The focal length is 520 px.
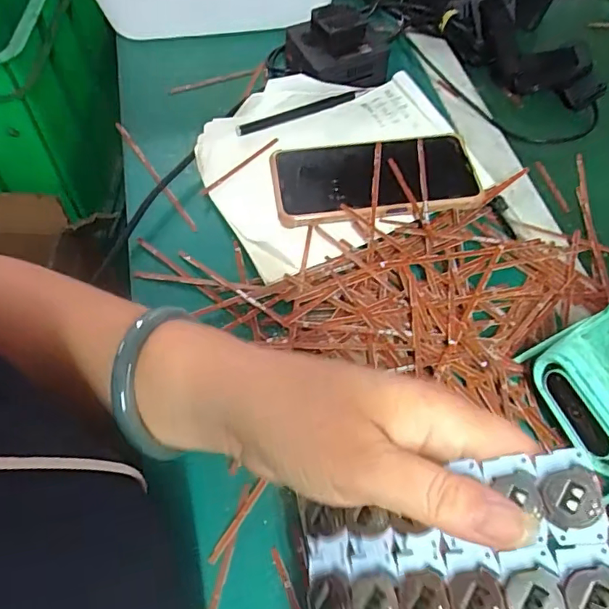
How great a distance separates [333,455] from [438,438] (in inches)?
1.61

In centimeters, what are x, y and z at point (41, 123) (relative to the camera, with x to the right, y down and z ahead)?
(-33.4, -23.0, 66.2)

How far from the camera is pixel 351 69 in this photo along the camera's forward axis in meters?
0.468

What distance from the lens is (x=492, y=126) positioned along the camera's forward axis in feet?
1.566

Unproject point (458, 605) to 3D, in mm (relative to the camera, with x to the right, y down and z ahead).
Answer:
(52, 101, 175)

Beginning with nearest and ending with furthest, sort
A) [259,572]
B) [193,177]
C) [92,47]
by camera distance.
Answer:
[259,572]
[193,177]
[92,47]

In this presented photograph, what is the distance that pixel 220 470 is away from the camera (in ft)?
0.997

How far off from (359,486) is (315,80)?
379 millimetres

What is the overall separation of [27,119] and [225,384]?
0.600 metres

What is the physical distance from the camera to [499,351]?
344 mm

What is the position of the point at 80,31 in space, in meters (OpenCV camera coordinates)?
(-0.331, -0.402, 0.768)

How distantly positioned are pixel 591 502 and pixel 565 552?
19mm

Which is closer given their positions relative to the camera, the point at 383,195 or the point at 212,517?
the point at 212,517

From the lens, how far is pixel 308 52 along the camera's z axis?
46.3cm

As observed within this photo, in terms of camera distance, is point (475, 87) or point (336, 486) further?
point (475, 87)

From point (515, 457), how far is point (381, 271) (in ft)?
0.669

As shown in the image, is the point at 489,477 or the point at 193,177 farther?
the point at 193,177

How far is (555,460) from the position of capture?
0.180m

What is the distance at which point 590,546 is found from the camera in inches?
6.61

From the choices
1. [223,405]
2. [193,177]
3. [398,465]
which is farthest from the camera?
[193,177]

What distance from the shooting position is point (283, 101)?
0.462 meters

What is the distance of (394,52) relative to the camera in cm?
54.3

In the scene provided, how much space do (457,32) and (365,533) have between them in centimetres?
52.1
